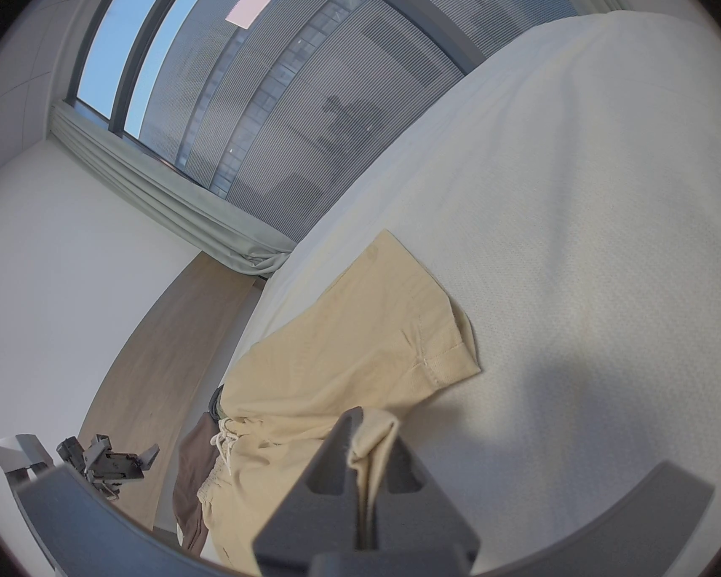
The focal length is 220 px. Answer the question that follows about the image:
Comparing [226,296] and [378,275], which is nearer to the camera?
[378,275]

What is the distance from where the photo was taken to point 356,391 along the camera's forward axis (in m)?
0.130

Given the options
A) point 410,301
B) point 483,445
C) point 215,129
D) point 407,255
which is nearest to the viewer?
point 483,445

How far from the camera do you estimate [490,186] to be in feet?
0.525

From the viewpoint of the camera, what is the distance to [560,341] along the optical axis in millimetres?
70

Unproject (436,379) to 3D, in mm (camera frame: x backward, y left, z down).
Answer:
(-94, -35, 42)

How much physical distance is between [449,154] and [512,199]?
0.178 m

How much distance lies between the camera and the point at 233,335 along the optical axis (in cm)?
102.2

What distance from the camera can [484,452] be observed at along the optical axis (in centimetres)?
7.0

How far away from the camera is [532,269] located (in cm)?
9.7

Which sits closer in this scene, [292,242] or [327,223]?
[327,223]

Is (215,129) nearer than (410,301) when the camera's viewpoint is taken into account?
No

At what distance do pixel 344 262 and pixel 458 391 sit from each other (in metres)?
0.280

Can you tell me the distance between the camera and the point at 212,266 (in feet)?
3.750

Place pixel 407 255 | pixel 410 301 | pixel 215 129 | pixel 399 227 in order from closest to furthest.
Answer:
1. pixel 410 301
2. pixel 407 255
3. pixel 399 227
4. pixel 215 129

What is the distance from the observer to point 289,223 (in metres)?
1.256

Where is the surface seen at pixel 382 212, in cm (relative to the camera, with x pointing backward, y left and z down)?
(-34.0, -3.5, -12.1)

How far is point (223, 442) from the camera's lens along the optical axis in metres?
0.302

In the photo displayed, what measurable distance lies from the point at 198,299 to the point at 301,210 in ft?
2.428

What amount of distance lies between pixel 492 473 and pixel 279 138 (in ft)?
4.263

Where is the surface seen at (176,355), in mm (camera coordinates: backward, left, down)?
(-787, 827, 293)

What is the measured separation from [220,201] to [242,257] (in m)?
0.338

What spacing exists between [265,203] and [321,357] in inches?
48.47
